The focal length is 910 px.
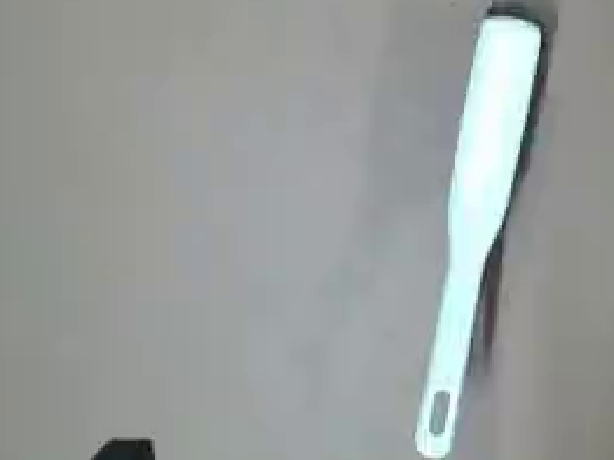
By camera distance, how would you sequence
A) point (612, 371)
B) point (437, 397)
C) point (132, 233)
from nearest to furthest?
point (437, 397) < point (612, 371) < point (132, 233)

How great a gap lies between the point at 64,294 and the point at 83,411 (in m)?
0.089

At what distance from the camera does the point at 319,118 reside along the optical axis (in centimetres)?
62.5

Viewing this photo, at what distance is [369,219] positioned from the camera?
0.633 metres

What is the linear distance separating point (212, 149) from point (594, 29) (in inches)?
10.73

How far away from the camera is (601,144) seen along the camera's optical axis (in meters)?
0.584

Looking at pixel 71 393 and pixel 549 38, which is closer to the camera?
pixel 549 38

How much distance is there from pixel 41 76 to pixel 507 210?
0.334m

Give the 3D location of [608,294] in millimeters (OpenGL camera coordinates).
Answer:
(206, -45, -605)

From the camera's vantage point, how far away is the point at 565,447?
0.635m

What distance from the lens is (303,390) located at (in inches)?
26.42

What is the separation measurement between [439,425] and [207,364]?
194mm

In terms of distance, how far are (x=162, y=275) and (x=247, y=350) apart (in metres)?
0.080

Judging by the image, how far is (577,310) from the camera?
0.612 m

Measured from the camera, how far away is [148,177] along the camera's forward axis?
662 mm

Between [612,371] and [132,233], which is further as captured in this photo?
[132,233]

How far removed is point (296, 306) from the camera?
65.9 centimetres

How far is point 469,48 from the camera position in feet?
1.935

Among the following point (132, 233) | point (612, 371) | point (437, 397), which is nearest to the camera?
point (437, 397)

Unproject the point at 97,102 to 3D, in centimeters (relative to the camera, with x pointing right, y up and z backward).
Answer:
(-14.2, 8.9, -65.8)

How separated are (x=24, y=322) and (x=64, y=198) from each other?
0.323 feet

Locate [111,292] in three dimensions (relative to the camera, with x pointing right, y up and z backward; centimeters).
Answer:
(-13.5, -4.3, -68.7)

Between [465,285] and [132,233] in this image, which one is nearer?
[465,285]
